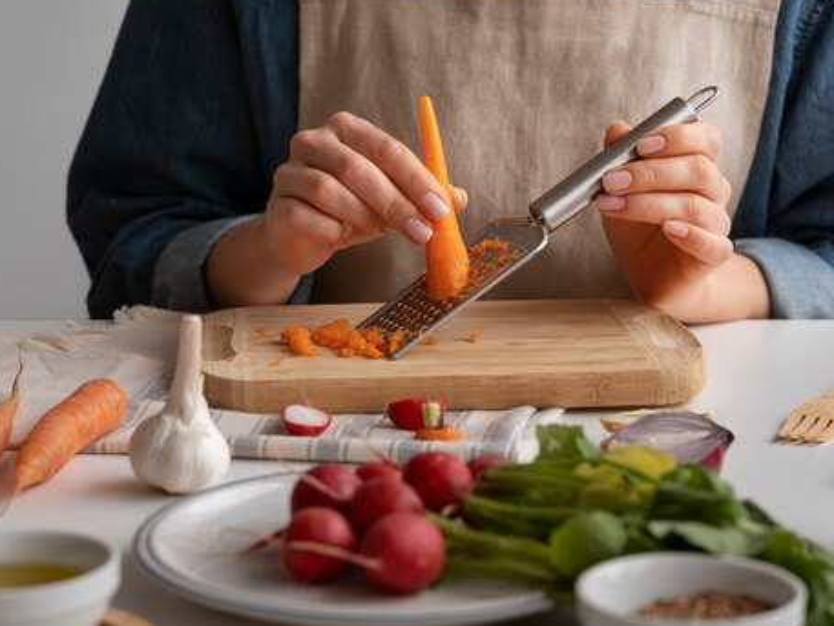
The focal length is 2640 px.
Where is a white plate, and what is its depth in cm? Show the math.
Pixel: (276, 597)
Edge pixels: (137, 532), (546, 608)
Apparent size = √((546 − 137)² + (608 − 532)²) = 416 px
True size ≈ 18.3 cm
Depth = focal length × true size ÷ apparent size = 2640 × 18.3 ÷ 416 = 116.1 cm
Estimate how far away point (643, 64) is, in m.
1.863
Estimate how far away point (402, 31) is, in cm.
186.1
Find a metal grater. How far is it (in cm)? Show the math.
Pixel: (521, 232)
Edge pixels: (389, 334), (714, 86)
Apparent size = √((714 − 389)² + (334 − 86)²) = 409 px
True size ≈ 25.2 cm
Depth = focal length × true size ÷ apparent size = 2640 × 25.2 ÷ 409 = 162.7 cm
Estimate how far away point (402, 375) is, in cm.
150.0
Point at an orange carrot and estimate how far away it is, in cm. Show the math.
Pixel: (446, 229)
Edge pixels: (427, 97), (449, 298)
Apparent size = √((449 − 427)² + (298 − 97)²) = 202 px
True size ≈ 12.4 cm
Depth = focal length × true size ÷ apparent size = 2640 × 12.4 ÷ 202 = 162.1 cm
